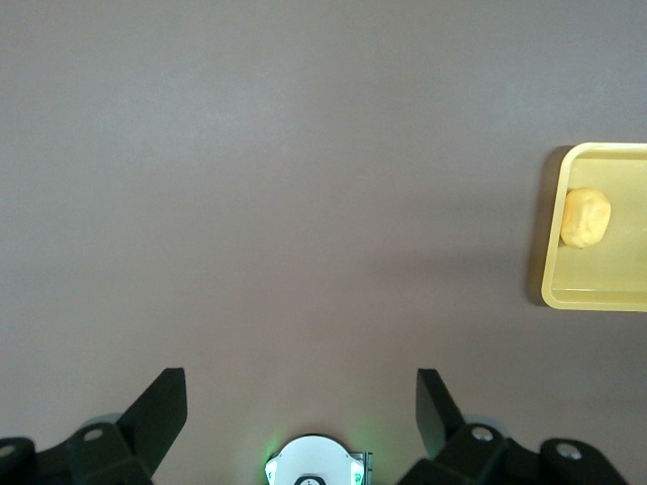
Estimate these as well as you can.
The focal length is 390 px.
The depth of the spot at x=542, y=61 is 57 centimetres.
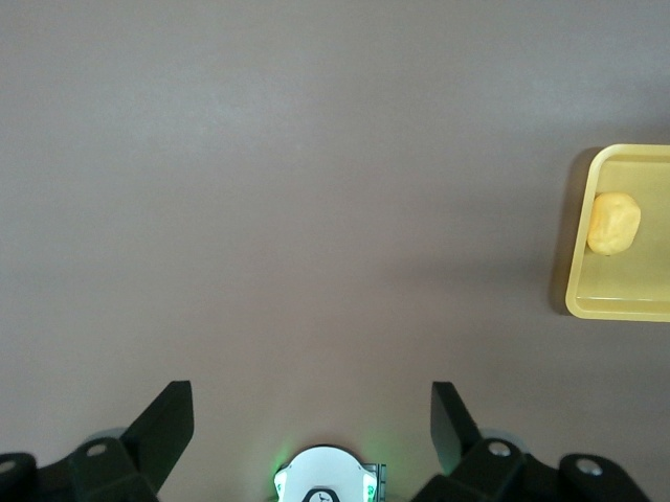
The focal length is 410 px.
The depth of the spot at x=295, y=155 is 61 centimetres.
